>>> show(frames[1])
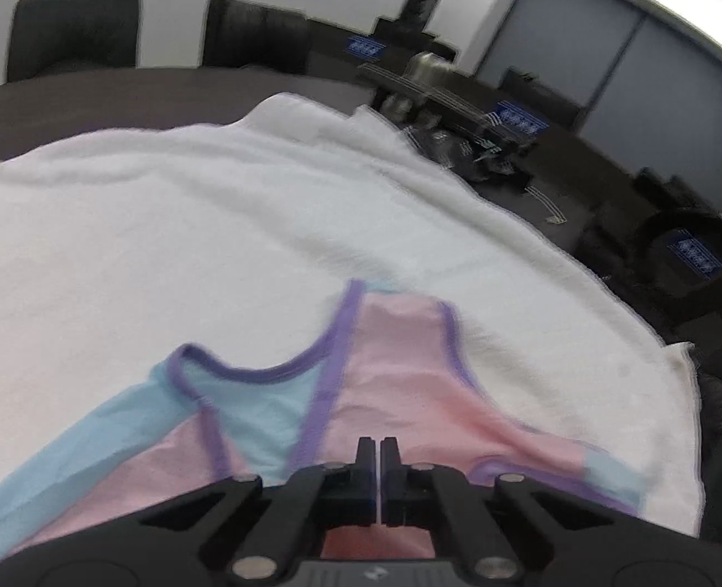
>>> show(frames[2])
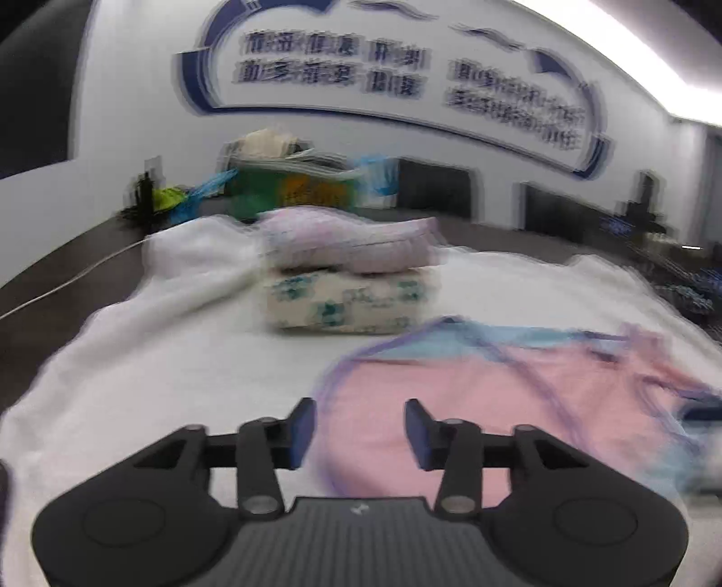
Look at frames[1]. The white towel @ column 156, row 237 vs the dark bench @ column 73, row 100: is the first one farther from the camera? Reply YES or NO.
NO

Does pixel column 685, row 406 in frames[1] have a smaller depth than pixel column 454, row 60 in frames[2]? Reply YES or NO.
YES

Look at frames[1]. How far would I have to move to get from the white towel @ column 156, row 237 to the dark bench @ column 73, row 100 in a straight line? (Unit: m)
0.411 metres

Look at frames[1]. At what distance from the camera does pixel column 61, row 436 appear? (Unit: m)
0.128 metres

